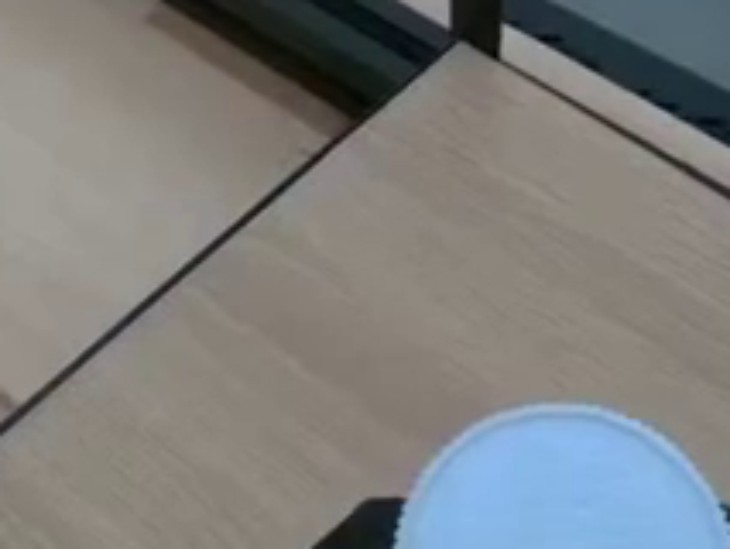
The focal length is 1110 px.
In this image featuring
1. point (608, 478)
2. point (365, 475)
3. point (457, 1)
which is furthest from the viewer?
point (457, 1)

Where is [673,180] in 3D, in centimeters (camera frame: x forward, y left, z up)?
(18.0, -5.0, 1.5)

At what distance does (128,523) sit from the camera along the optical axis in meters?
0.15

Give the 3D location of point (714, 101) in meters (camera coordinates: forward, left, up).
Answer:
(0.603, -0.190, 0.093)

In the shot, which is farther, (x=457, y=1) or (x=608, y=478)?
(x=457, y=1)

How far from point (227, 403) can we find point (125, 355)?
0.02 meters

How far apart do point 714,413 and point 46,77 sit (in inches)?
7.01

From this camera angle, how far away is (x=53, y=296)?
230 mm

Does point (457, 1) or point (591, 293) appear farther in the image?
point (457, 1)

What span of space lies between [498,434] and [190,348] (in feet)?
0.29

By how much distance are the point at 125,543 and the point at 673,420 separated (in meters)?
0.08

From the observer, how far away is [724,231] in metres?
0.17

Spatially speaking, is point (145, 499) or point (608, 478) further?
point (145, 499)

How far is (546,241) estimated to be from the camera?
17.5cm

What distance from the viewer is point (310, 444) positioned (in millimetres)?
157

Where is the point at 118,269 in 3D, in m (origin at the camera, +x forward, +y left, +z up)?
(0.233, 0.051, 0.001)

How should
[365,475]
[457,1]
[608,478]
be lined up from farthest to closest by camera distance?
1. [457,1]
2. [365,475]
3. [608,478]

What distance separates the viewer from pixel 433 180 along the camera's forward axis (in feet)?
0.60

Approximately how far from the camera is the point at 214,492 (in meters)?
0.15

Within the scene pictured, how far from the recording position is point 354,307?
0.17m

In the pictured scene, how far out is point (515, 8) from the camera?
2.174 ft

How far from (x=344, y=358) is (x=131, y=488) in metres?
0.04

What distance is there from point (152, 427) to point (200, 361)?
0.01 m
